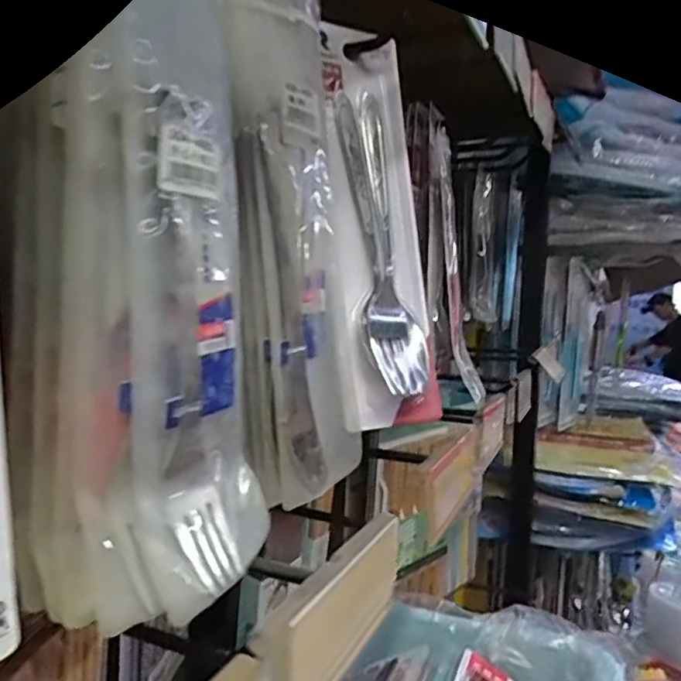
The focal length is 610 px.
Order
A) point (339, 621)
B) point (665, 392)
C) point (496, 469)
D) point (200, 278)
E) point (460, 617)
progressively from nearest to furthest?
point (200, 278) → point (339, 621) → point (460, 617) → point (496, 469) → point (665, 392)

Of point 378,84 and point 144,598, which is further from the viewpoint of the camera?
point 378,84

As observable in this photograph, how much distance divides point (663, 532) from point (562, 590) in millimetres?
216

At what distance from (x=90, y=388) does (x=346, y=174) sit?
0.616ft

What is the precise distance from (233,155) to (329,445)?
5.60 inches

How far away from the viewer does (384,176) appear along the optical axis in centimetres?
33.4

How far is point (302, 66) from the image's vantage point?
0.875 feet

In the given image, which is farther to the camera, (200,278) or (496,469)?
(496,469)

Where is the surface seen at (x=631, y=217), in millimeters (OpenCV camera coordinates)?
(410, -173, 863)

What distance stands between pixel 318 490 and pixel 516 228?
25.06 inches

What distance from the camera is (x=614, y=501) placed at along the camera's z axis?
0.860m

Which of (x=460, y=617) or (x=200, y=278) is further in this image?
(x=460, y=617)

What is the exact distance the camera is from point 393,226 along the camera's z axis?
0.329m

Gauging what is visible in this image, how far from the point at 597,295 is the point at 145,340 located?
0.903 m

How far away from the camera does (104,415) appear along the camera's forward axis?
0.192 m

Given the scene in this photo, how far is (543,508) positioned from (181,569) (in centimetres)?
80.1

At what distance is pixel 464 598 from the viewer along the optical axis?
0.892 metres

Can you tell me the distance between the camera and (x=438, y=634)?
1.855ft

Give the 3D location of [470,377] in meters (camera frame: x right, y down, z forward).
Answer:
(0.109, 0.031, 0.513)

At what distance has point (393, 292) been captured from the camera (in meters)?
0.326

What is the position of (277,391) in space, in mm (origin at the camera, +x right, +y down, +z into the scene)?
(-27, 22, 266)

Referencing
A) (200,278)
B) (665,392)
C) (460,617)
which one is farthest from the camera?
(665,392)

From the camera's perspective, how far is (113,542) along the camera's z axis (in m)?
0.192
